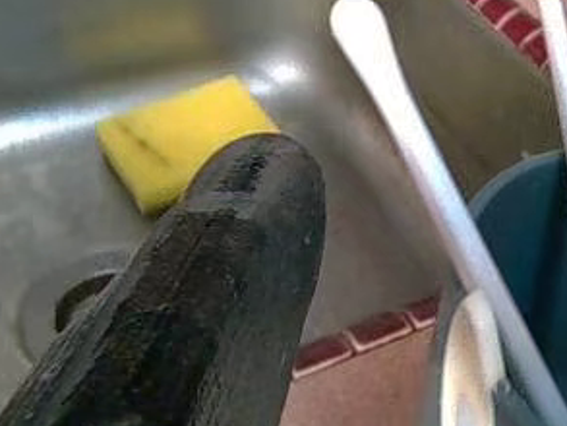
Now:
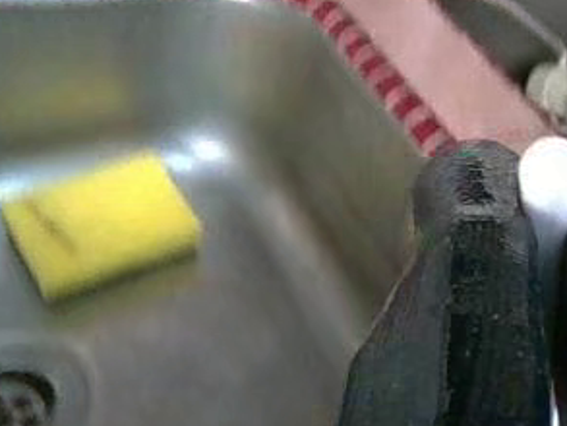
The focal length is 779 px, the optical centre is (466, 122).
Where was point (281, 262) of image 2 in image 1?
[365, 172]
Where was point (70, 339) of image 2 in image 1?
hidden
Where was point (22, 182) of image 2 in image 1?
[113, 108]
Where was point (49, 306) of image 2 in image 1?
[145, 217]
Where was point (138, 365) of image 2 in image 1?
hidden
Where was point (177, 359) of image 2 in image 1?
hidden
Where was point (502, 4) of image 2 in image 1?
out of view
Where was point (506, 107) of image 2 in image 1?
out of view
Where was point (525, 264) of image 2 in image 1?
on the gripper
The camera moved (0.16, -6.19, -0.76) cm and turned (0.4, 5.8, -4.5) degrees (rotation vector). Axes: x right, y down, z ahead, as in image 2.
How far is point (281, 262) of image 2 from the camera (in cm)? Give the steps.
Same point in image 1: (365, 172)
Lens distortion: small
Without the rotation = (365, 172) rotated by (-0.4, -5.8, 4.5) degrees = (280, 167)
Shift in y = 167 - 262 = -95 px
Pixels from centre = 167 - 122 = 45 px
Depth = (focal length * move down - pixels from centre * move ahead) / shift = (779 * (-6.19) - 45 * (-0.76)) / (-95) = (-4822.01 - (-34.2)) / (-95) = -4787.81 / (-95) = 50.4 cm
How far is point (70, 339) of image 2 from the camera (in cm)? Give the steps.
Same point in image 1: hidden, so can't triangulate
Depth by eye ≈ 43.3 cm
